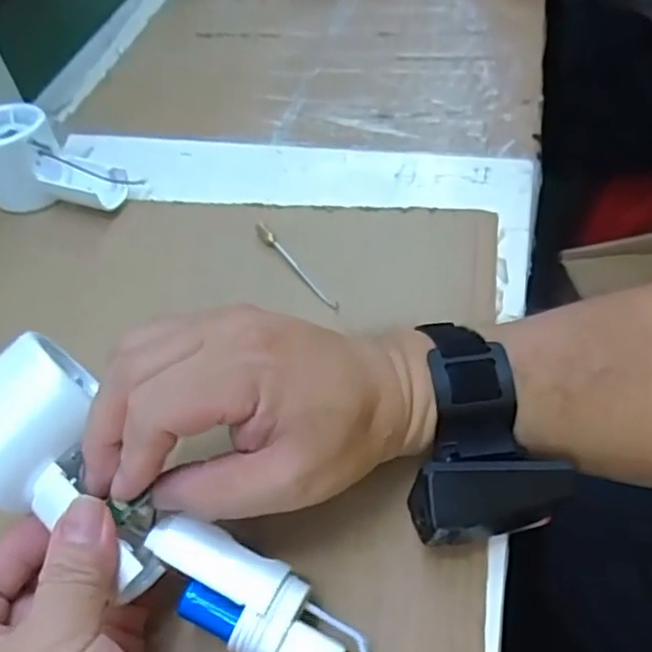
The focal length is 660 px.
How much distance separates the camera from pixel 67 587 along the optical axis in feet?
0.732

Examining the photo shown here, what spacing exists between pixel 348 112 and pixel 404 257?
161 millimetres

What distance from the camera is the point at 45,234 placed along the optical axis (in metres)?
0.482

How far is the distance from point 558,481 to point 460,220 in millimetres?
218

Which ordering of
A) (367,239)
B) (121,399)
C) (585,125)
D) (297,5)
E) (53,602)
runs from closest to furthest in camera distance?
(53,602) < (121,399) < (367,239) < (297,5) < (585,125)

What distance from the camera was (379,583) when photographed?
11.38 inches

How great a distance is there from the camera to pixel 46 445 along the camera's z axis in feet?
0.867

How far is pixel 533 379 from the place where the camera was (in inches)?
11.42

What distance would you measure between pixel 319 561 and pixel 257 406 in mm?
98

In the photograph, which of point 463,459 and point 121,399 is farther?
point 463,459

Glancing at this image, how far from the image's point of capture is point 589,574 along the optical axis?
1.575ft

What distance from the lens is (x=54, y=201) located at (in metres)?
0.492

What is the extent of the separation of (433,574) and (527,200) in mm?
271

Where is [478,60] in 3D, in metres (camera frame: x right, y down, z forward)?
(0.131, -0.227, 0.579)

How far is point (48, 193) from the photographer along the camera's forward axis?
48.6cm

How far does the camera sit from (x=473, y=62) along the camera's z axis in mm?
580

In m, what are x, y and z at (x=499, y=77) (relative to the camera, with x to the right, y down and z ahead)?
(0.145, -0.205, 0.560)

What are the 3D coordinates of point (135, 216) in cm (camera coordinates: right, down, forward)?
(-13.6, -7.7, 47.9)

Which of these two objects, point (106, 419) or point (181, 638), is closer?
point (106, 419)

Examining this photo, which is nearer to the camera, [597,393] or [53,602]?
[53,602]

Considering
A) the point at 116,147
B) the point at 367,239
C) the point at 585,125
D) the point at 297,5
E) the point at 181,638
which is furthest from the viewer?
the point at 585,125

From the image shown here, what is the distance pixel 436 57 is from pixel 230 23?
0.693 ft

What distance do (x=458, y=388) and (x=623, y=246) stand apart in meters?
0.620
